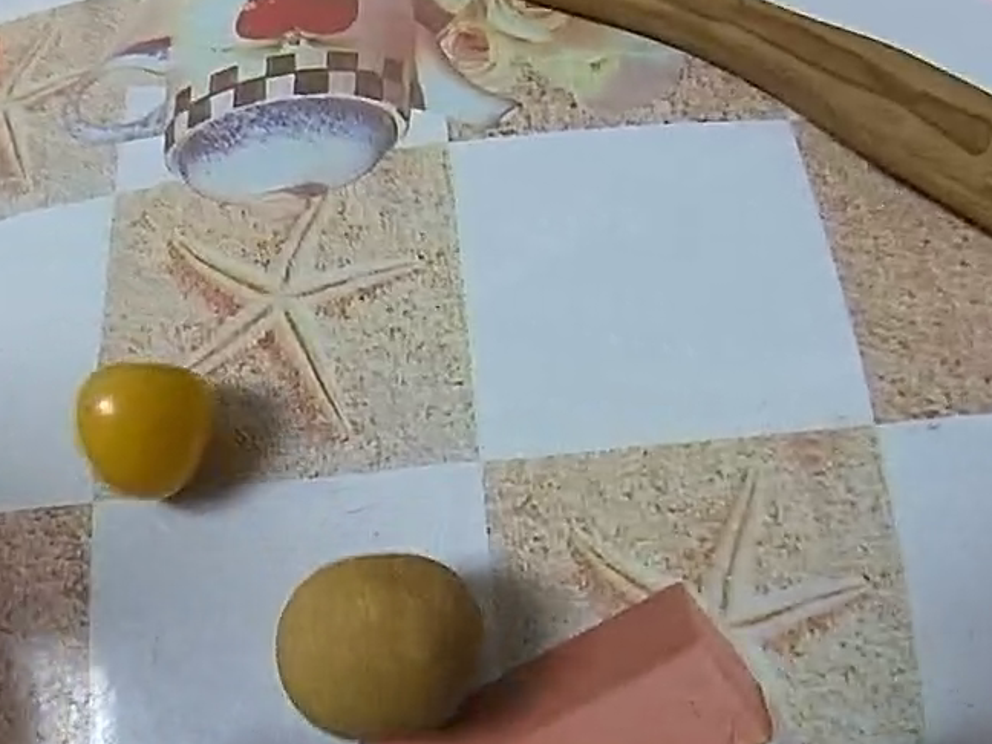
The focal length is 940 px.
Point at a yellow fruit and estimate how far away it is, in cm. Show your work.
Location: (143, 417)
Edges: (136, 494), (150, 362)
Size in pixels = √((150 - 136)² + (494 - 362)²) = 133 px
Actual size ≈ 2.1 cm
Depth = focal length · actual size / size in pixels = 940 · 2.1 / 133 = 14.8 cm
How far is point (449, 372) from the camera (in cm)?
15.3
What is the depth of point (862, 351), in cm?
14.7
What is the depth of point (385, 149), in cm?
16.8
